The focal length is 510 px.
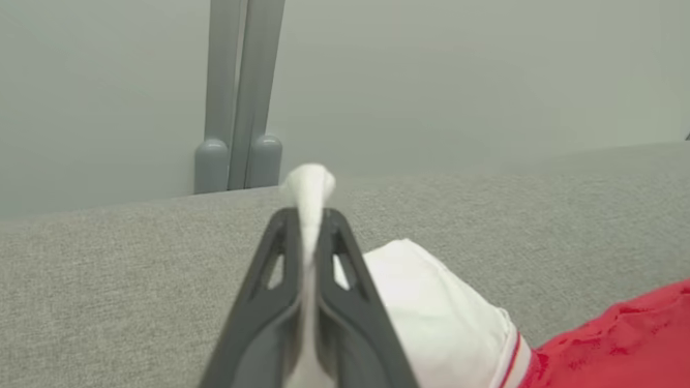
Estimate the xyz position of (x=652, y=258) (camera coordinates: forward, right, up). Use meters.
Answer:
(0.325, 0.187, -0.039)

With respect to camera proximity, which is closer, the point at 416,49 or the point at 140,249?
the point at 140,249

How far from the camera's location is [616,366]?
23.4cm

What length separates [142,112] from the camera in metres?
0.524

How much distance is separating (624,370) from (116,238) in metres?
0.247

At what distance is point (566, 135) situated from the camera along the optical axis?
2.933 ft

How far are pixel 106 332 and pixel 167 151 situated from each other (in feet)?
1.311

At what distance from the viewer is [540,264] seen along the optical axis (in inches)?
11.67

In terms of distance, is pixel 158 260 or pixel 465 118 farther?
pixel 465 118

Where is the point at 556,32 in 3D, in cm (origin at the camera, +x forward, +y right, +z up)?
(73.4, 29.3, 22.5)

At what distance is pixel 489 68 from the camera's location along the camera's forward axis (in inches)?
28.23

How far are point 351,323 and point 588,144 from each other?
0.970m

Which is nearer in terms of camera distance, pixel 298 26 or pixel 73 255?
pixel 73 255

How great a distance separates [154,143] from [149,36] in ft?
0.407

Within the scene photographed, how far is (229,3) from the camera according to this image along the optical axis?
499mm

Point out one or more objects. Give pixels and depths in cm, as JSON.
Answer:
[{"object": "grey post", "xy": [223, 36], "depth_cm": 51.7}]

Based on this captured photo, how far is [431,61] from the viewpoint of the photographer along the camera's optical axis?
66.3cm

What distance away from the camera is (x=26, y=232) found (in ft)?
0.791
